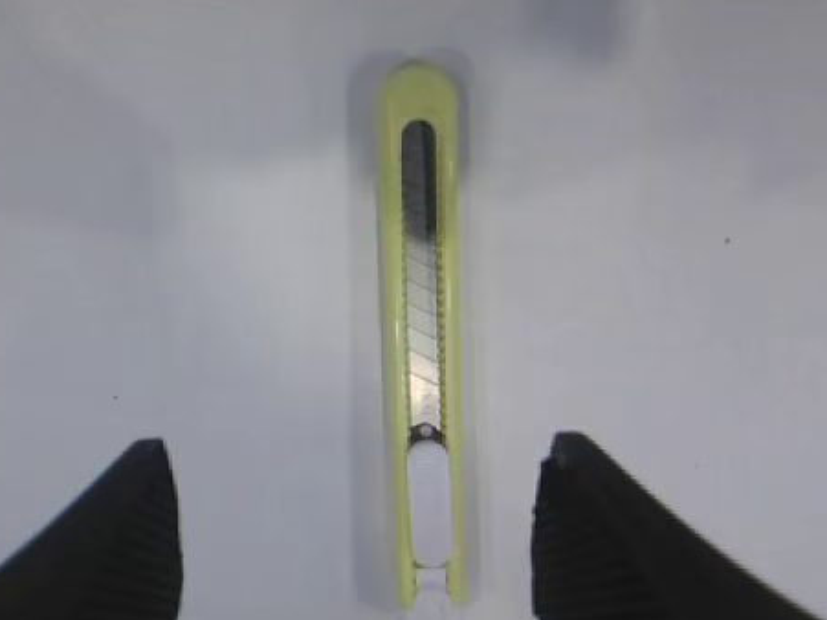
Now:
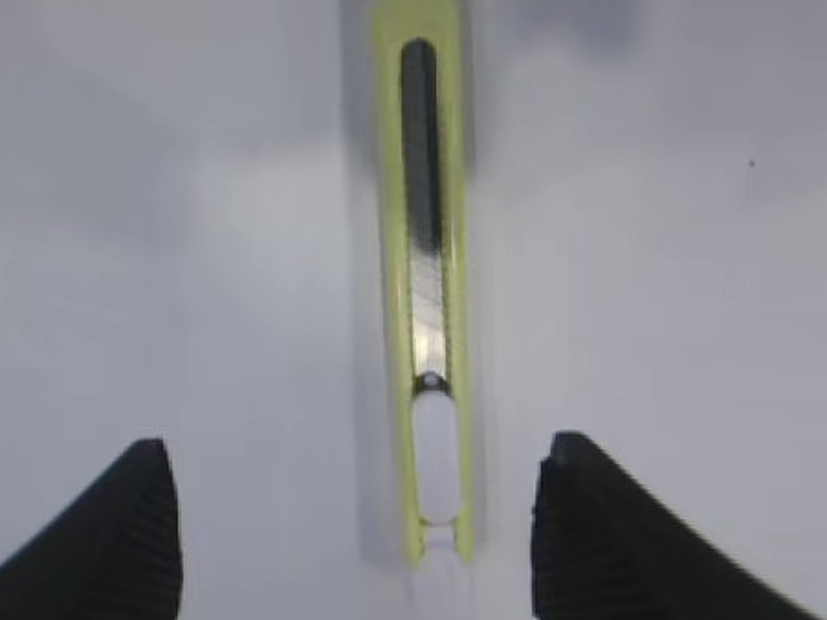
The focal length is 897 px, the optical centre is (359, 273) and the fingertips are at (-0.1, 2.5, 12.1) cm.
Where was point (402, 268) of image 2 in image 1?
[400, 327]
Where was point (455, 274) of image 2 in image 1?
[450, 328]
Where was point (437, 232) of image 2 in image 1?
[434, 293]
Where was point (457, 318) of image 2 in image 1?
[452, 371]
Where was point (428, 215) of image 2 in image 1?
[425, 278]
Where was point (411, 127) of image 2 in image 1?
[411, 195]
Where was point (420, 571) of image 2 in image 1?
[414, 611]
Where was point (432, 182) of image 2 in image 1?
[429, 247]
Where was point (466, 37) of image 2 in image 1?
[464, 117]
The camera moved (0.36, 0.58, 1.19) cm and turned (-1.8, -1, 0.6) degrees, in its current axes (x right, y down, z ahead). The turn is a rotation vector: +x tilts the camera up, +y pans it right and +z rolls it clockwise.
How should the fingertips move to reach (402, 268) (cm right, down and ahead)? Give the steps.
Match in image 1: (400, 327)
Lens distortion: small
With the camera's turn undone = (400, 327) rotated by (1.8, 1, -0.6) degrees = (416, 298)
Parallax in y = 298 - 268 = 30 px
Pixels from centre = 298 - 273 = 25 px
Depth = (focal length · move down - pixels from centre · move ahead) / parallax = (897 · 0.58 - 25 · 1.19) / 30 = (520.26 - 29.75) / 30 = 490.51 / 30 = 16.4 cm
Right of the camera = (x - centre x) · depth / focal length = (402 - 359) · 16.4 / 897 = 0.8 cm
Down from the camera = (y - centre y) · depth / focal length = (268 - 273) · 16.4 / 897 = -0.1 cm
From the fingertips = (right, down, depth) - fingertips = (0.8, -0.1, 16.4) - (-0.1, 2.5, 12.1) = (0.9, -2.6, 4.3) cm
Between the fingers? no
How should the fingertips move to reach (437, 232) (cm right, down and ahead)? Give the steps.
Match in image 1: (434, 293)
Lens distortion: small
With the camera's turn undone = (434, 293) rotated by (1.8, 1, -0.6) degrees = (450, 264)
Parallax in y = 264 - 232 = 32 px
Pixels from centre = 264 - 273 = -9 px
Depth = (focal length · move down - pixels from centre · move ahead) / parallax = (897 · 0.58 - (-9) · 1.19) / 32 = (520.26 - (-10.71)) / 32 = 530.97 / 32 = 16.6 cm
Right of the camera = (x - centre x) · depth / focal length = (437 - 359) · 16.6 / 897 = 1.4 cm
Down from the camera = (y - centre y) · depth / focal length = (232 - 273) · 16.6 / 897 = -0.8 cm
From the fingertips = (right, down, depth) - fingertips = (1.4, -0.8, 16.6) - (-0.1, 2.5, 12.1) = (1.5, -3.3, 4.5) cm
Between the fingers? no
